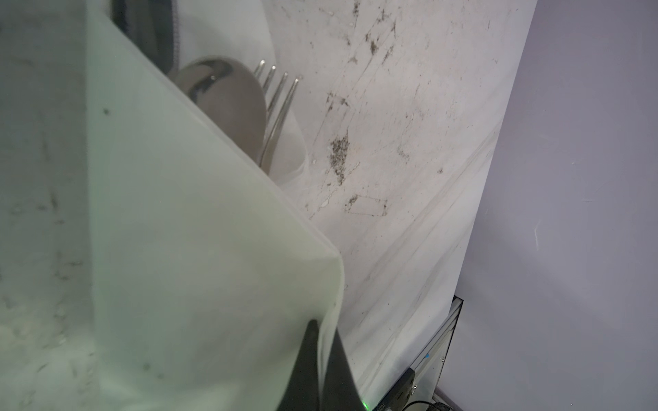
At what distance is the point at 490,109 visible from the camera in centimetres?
29.7

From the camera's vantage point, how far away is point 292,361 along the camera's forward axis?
9.8 cm

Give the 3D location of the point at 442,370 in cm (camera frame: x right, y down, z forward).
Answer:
(30.9, 40.8, 60.0)

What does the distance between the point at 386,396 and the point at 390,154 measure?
0.343 meters

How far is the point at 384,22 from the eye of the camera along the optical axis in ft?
0.441

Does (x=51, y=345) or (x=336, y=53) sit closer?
(x=51, y=345)

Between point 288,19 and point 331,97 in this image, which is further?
point 331,97

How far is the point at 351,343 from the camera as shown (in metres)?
0.217

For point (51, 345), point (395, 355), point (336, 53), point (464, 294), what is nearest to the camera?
point (51, 345)

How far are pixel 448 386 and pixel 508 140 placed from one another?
582mm

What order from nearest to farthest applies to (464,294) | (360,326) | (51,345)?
(51,345) < (360,326) < (464,294)

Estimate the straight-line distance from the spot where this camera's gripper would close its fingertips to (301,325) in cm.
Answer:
0.9

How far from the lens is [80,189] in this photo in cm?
7.0

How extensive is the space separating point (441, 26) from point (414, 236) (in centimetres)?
17.5

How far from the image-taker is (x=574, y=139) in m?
0.344

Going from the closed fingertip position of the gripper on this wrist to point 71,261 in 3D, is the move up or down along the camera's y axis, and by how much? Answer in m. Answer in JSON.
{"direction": "up", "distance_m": 0.034}

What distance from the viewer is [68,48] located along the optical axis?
0.200 feet

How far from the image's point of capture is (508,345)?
18.50 inches

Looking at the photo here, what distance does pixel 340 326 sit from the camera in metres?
0.196

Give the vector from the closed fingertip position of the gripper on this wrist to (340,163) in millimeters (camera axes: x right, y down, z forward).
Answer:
(11, -73, 48)

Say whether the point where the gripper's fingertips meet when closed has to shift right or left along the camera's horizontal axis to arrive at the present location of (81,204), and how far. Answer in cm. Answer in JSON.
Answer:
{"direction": "left", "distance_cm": 7.4}

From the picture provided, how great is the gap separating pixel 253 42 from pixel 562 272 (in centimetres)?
54.1

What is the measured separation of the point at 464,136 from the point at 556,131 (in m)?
0.224

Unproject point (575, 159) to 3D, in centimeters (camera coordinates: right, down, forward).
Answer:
(38.0, -6.0, 34.8)

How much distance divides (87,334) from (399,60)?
0.200 m

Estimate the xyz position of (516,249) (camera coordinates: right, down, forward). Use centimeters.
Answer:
(35.4, 8.0, 42.3)

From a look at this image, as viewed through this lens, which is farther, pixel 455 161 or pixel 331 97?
pixel 455 161
